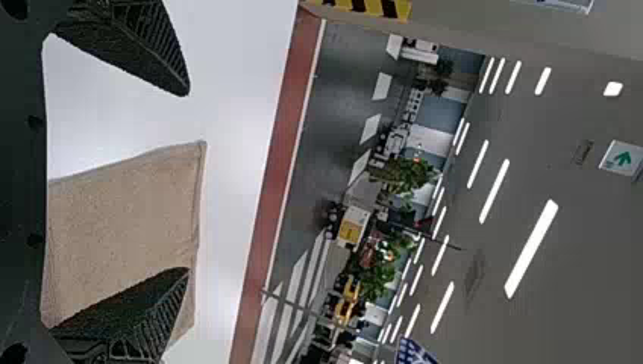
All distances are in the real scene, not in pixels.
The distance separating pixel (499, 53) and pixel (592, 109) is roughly 2.13 m.
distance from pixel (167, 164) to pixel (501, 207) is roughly 6.02 m
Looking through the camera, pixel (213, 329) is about 0.66 m away.
